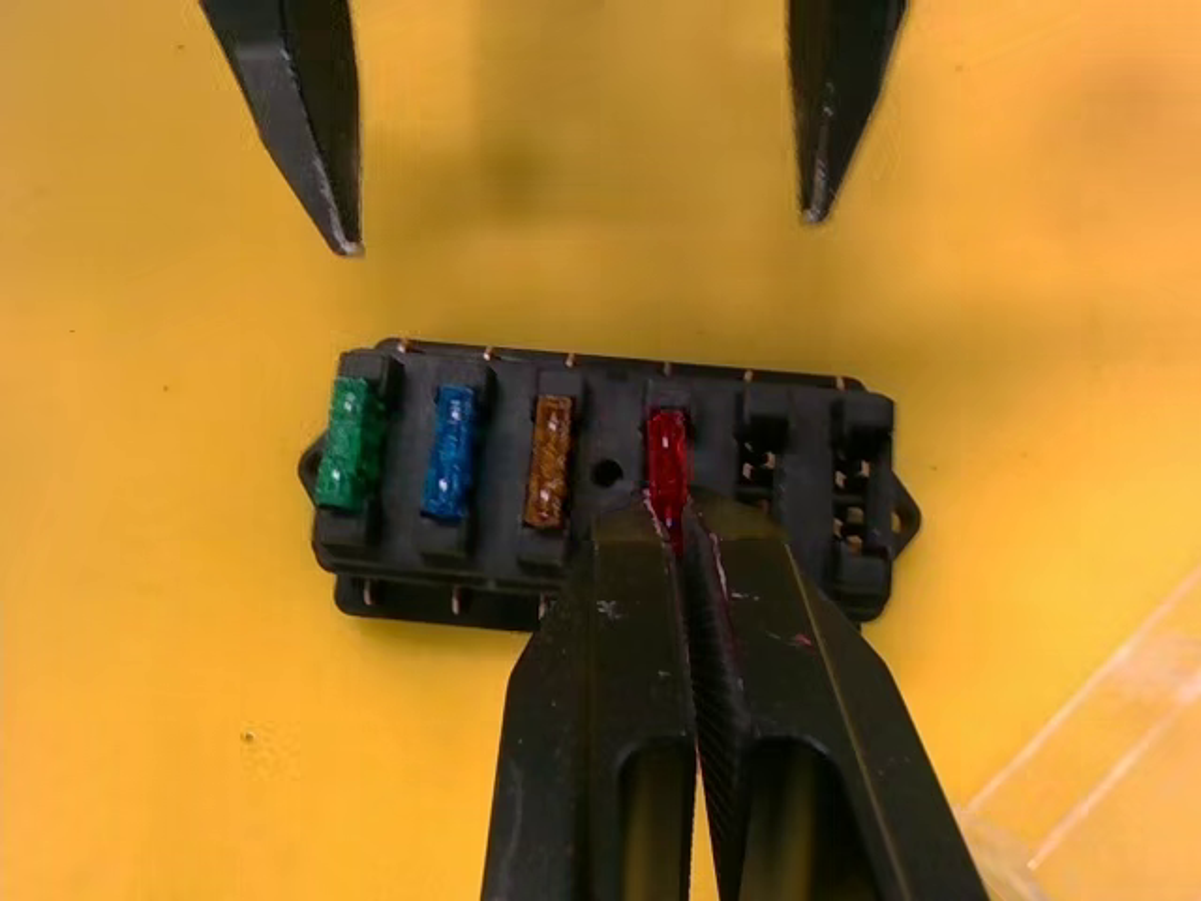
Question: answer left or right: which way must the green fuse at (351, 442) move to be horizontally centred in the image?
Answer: right

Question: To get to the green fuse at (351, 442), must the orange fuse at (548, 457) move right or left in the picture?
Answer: left

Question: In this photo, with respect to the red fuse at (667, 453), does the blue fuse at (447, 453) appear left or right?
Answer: left

